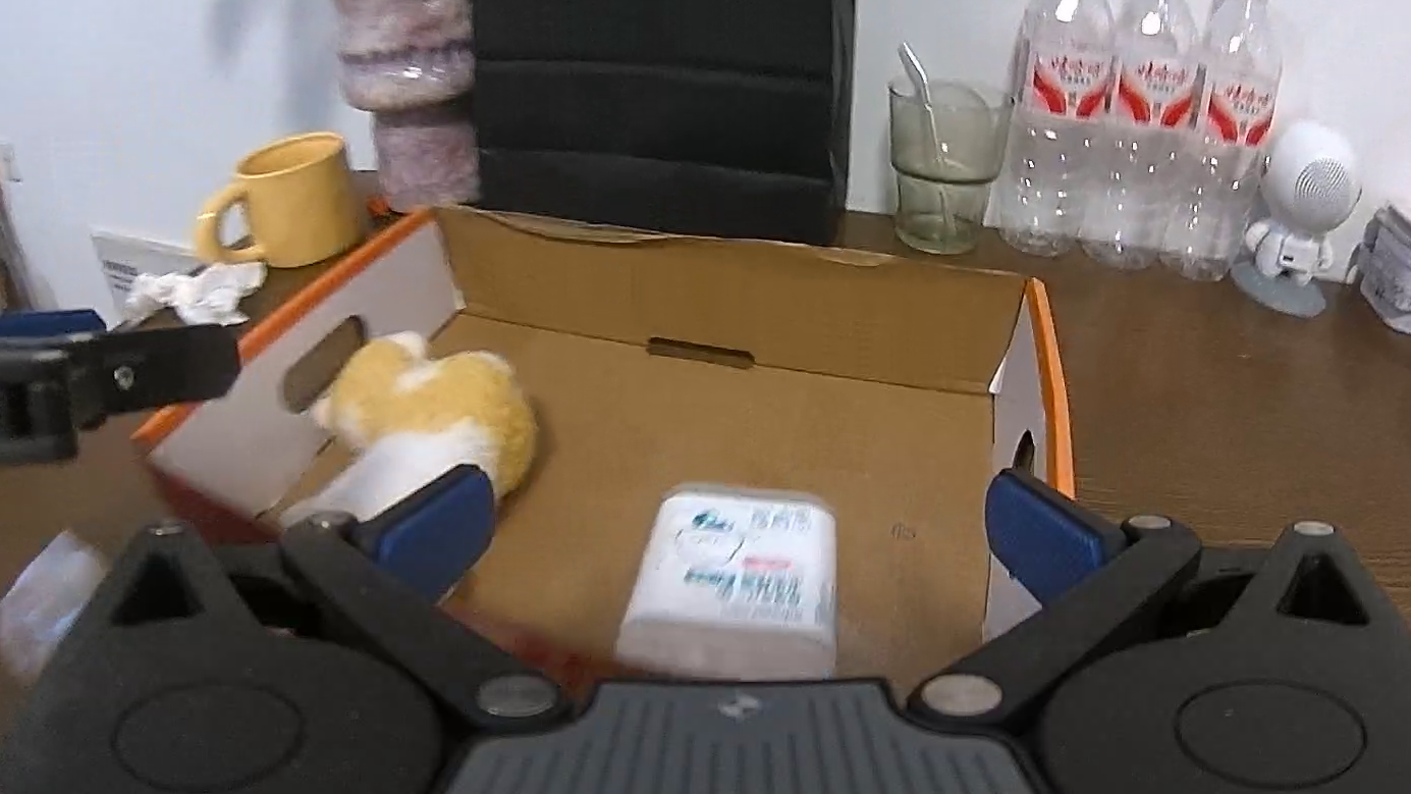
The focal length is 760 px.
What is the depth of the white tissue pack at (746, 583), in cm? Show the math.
Physical span ~ 6.2 cm
Opposite edges: (636, 576), (836, 590)
Span in pixels = sqrt((836 - 636)**2 + (590 - 576)**2) = 200 px
Depth = focal length * physical span / span in pixels = 760 * 6.2 / 200 = 23.6 cm
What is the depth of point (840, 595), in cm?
27.0
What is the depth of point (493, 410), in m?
0.283
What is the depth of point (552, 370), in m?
0.393
